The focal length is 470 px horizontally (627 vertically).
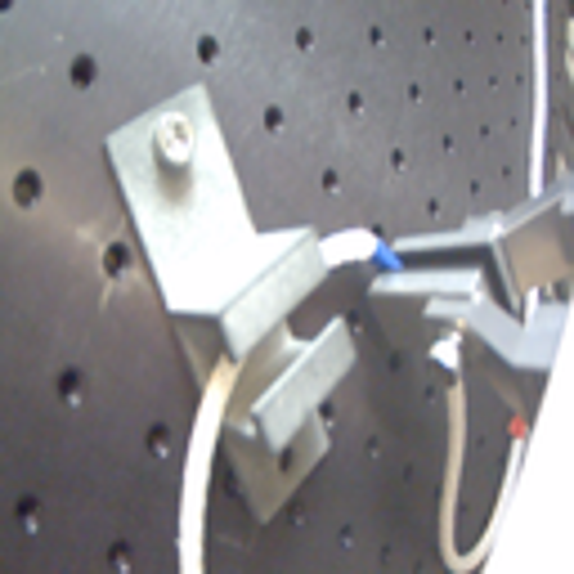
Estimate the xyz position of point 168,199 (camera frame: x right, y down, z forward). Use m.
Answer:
(-0.029, -0.016, 0.109)

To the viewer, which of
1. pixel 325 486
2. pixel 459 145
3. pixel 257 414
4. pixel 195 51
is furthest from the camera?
pixel 459 145

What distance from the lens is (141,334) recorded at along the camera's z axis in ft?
0.357

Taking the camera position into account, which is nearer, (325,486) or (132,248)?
(132,248)

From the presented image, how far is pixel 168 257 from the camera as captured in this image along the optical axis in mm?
109

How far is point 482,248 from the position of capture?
0.114 metres

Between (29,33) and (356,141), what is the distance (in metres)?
0.103

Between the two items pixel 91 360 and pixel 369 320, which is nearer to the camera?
pixel 91 360

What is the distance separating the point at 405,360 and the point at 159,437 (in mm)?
92

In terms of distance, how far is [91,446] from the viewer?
0.101 metres

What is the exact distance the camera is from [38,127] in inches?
3.66

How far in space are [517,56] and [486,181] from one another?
0.257 ft

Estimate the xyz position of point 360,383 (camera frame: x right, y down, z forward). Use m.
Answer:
(0.023, 0.023, 0.154)

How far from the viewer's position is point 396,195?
16.5 cm

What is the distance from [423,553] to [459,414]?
0.050 m

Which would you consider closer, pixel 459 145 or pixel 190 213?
pixel 190 213

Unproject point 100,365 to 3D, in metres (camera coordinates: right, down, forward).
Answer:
(-0.044, 0.013, 0.102)

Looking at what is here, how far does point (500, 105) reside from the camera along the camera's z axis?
21.8cm

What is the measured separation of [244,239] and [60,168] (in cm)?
4.9

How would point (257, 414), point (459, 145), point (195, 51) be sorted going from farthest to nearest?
point (459, 145), point (195, 51), point (257, 414)

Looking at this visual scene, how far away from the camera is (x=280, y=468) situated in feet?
0.440

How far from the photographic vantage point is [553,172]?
0.876 feet

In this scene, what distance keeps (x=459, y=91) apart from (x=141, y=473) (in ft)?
0.575
